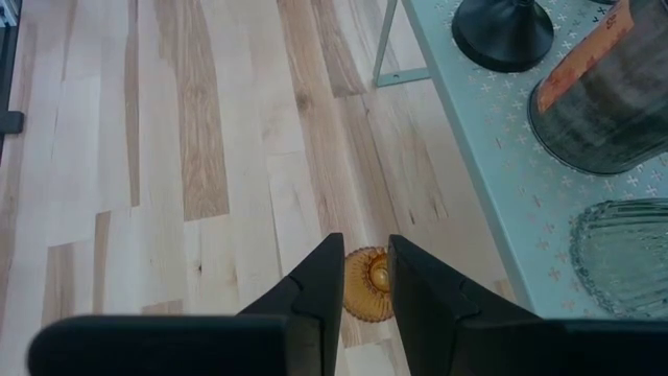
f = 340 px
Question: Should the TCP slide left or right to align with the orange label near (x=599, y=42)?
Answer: right

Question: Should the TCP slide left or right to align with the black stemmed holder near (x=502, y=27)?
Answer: right

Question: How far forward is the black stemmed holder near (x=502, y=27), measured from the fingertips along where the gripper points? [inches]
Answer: approx. 5.7 in

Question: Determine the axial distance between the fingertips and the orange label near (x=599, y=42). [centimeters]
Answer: approx. 8.1 cm

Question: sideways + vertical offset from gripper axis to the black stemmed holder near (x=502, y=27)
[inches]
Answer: 3.8 in to the right, 3.0 in up

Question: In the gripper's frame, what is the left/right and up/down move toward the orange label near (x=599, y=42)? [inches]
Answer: 4.6 in to the right, 2.6 in up

